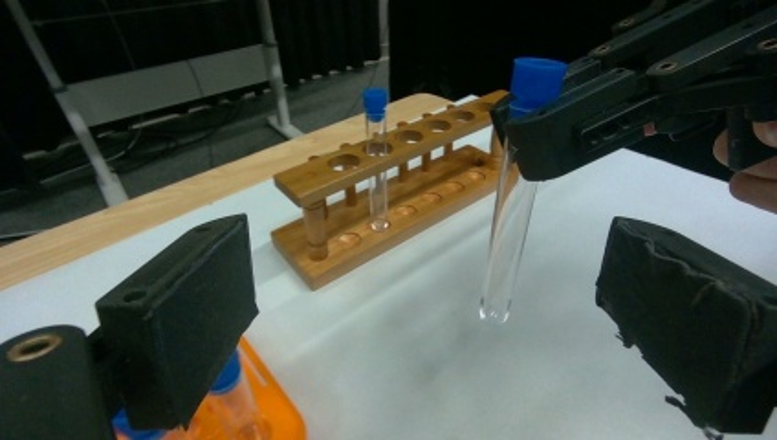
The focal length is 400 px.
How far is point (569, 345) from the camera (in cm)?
25.9
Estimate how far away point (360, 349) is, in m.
0.258
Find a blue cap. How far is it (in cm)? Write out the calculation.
Location: (537, 72)
Endpoints: (512, 85), (559, 91)
Apparent size = √((559 − 512)² + (91 − 85)²) = 47 px
True size ≈ 1.6 cm
Depth = focal length × true size ÷ apparent size = 400 × 1.6 ÷ 47 = 13.6 cm
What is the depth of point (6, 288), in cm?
32.9
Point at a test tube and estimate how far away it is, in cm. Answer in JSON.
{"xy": [376, 96], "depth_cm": 27.0}
